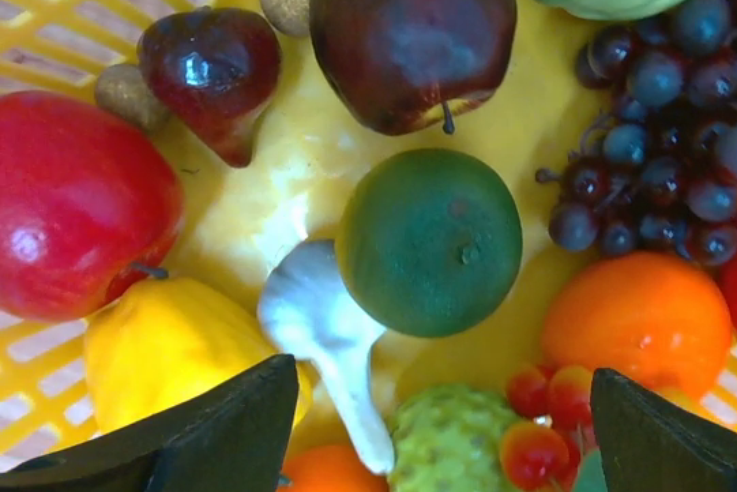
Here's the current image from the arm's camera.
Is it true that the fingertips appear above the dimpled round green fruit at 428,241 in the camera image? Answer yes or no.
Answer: no
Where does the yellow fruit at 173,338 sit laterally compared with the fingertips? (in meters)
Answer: 0.101 meters left
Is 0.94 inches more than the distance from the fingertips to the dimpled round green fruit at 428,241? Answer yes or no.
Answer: no
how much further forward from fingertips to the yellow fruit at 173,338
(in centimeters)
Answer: 3.5 centimeters
